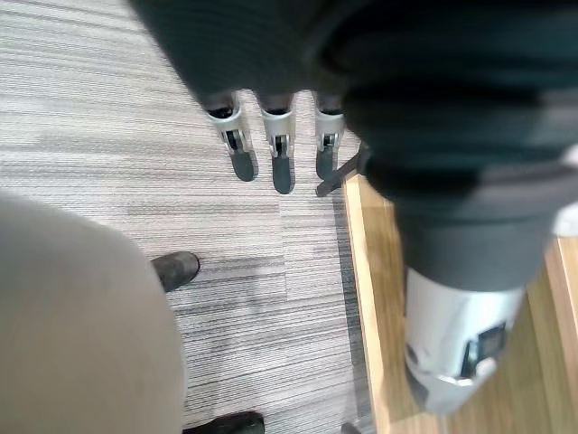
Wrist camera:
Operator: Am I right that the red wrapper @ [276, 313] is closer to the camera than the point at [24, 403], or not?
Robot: I can't see the red wrapper here.
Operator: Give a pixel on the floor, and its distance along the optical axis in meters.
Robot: [136, 136], 0.522m
